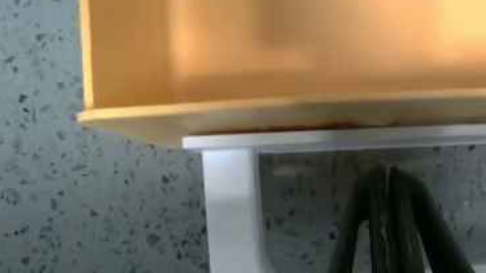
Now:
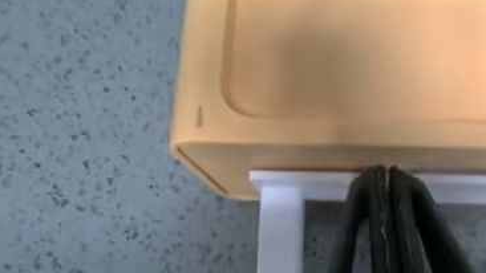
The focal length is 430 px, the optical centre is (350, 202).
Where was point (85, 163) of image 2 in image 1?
out of view
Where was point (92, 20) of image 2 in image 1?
out of view
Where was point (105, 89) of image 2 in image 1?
out of view
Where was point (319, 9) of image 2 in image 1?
out of view
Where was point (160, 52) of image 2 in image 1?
out of view
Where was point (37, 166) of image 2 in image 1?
out of view
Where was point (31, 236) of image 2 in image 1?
out of view
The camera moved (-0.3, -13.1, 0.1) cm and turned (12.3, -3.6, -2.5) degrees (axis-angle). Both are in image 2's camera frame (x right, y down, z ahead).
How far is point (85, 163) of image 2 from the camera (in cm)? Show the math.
Match in image 1: out of view, so can't triangulate
Depth ≈ 19.3 cm
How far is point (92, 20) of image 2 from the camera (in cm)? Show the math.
Match in image 1: out of view, so can't triangulate
Depth ≈ 21.0 cm
